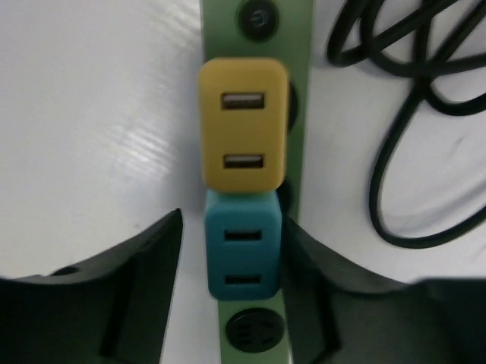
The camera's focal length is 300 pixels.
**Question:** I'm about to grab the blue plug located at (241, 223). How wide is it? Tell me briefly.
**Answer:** That'd be about 0.025m.

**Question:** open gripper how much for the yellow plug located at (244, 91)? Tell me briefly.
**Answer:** 0.025m, roughly.

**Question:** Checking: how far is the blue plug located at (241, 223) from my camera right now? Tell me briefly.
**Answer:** About 0.097m.

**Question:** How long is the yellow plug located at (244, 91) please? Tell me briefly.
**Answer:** I'd say 0.040m.

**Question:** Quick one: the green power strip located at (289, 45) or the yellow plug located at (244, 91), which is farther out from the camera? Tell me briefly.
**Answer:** It would be the green power strip.

